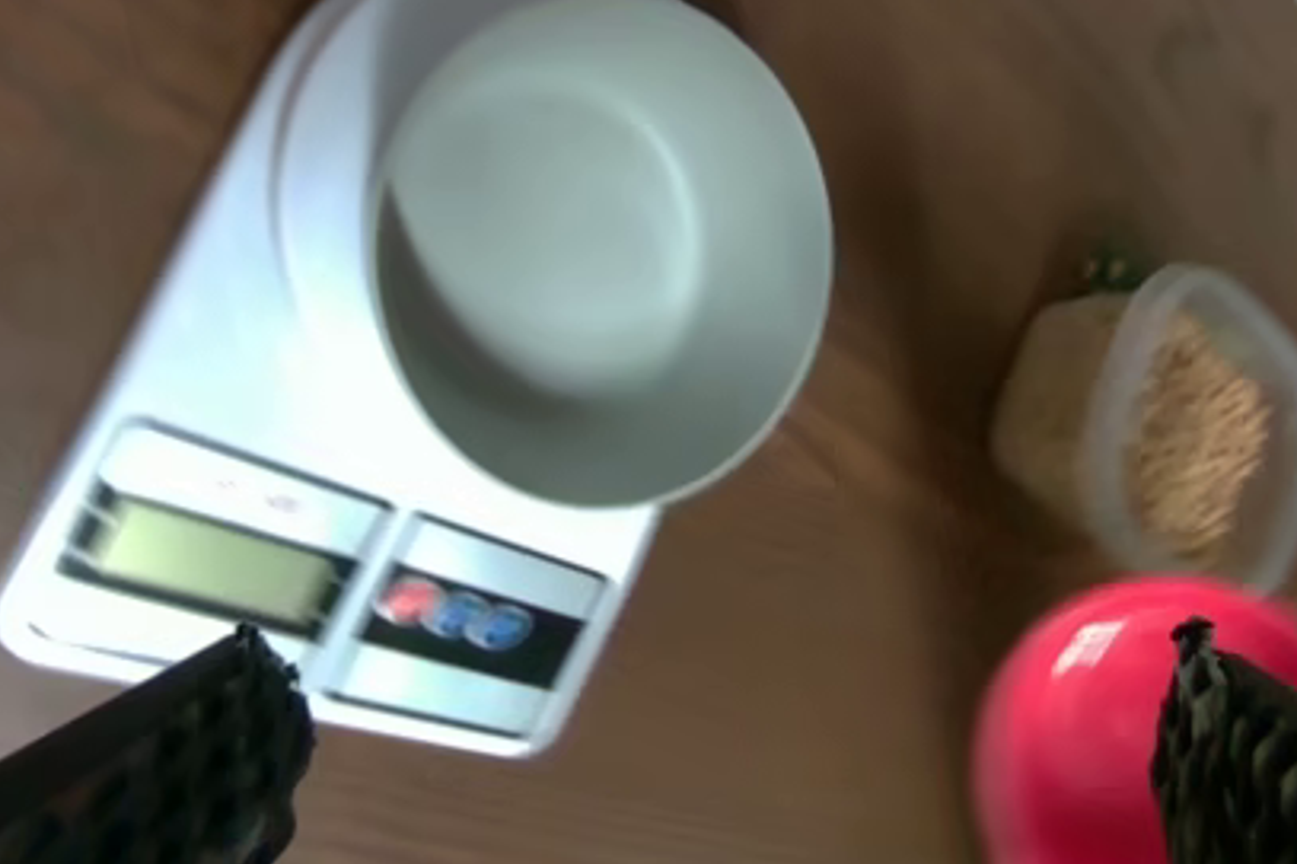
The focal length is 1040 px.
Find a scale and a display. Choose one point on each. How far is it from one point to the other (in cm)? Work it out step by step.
Scale: at (269, 502), depth ≈ 25.7 cm
Display: at (176, 553), depth ≈ 24.8 cm
Difference across the image ≈ 2.1 cm
Depth difference = 25.7 - 24.8 = 0.9 cm
Total distance = √(difference across the image² + depth difference²) = √(2.1² + 0.9²) = 2.3 cm
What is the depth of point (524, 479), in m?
0.23
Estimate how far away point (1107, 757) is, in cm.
17.6
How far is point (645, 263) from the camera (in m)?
0.29
